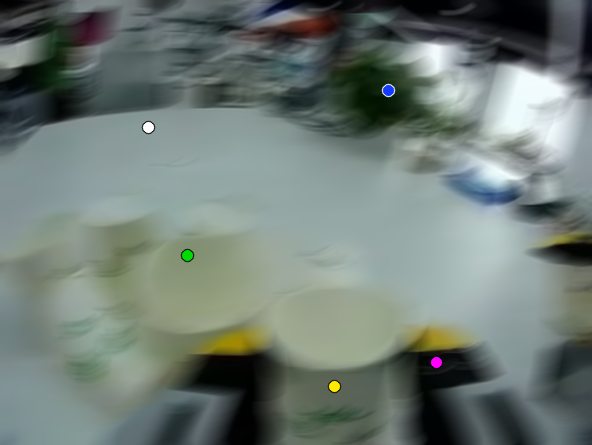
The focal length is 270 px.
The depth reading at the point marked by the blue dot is 23 inches.
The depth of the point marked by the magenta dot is 3 inches.
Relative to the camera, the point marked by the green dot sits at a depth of 6 inches.
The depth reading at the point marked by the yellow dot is 3 inches.
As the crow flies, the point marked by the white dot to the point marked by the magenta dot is 33 inches.
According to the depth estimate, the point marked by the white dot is 26 inches from the camera.
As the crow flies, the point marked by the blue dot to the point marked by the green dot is 25 inches.
